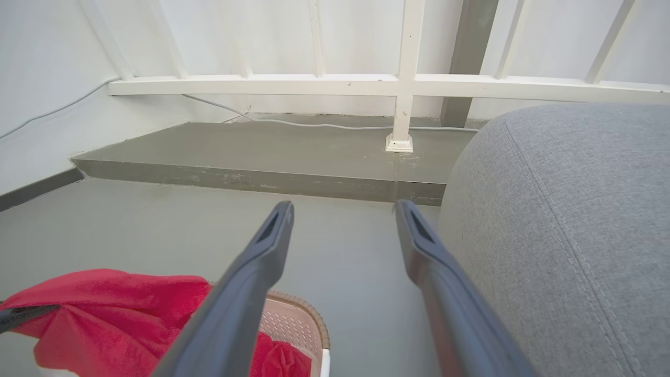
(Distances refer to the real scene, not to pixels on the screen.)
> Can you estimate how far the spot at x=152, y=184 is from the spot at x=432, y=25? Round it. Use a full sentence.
The direct distance between the spot at x=432, y=25 and the spot at x=152, y=184 works out to 94 centimetres.
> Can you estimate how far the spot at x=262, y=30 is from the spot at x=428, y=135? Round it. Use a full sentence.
The direct distance between the spot at x=428, y=135 and the spot at x=262, y=30 works out to 60 centimetres.
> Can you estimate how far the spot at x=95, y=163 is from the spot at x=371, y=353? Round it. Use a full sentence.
The direct distance between the spot at x=371, y=353 and the spot at x=95, y=163 works out to 95 centimetres.
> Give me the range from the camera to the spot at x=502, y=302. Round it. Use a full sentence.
From the viewpoint of this photo, the spot at x=502, y=302 is 20 centimetres away.
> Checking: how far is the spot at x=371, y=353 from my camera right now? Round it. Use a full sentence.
The spot at x=371, y=353 appears at a camera distance of 41 centimetres.
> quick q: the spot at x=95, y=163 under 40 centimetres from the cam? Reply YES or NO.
NO.
